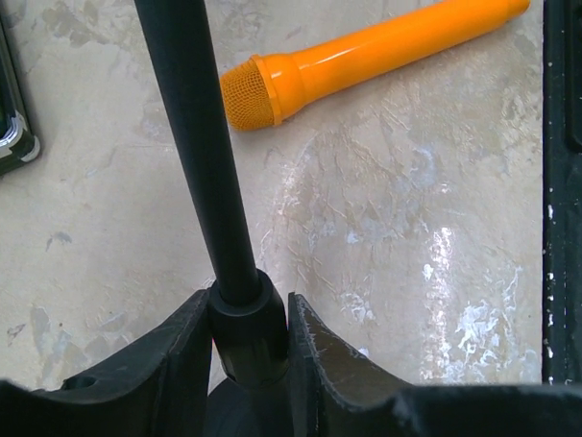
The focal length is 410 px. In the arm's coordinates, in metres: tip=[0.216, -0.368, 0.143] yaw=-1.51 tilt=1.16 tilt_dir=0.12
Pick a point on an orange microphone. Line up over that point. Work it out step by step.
Orange microphone: pixel (276, 82)
Going straight down, the gripper lands at: (250, 301)
Error right in the picture: about 0.000 m
Error up in the picture: about 0.157 m
Picture right, in the arm's axes = (cos(yaw), sin(yaw)) = (cos(-1.51), sin(-1.51)) = (0.061, -0.998)
Picture up, in the arm's axes = (-sin(yaw), cos(yaw)) = (0.998, 0.061)
Move = error right * picture right + error up * picture up = 0.000 * (0.061, -0.998) + 0.157 * (0.998, 0.061) = (0.157, 0.010) m
New position = tip + move = (0.216, -0.368) + (0.157, 0.010) = (0.373, -0.358) m
Length of the move = sqrt(0.157^2 + 0.010^2) = 0.157 m
Lined up to begin with (within 0.02 m)? 0.157 >= 0.02, so no
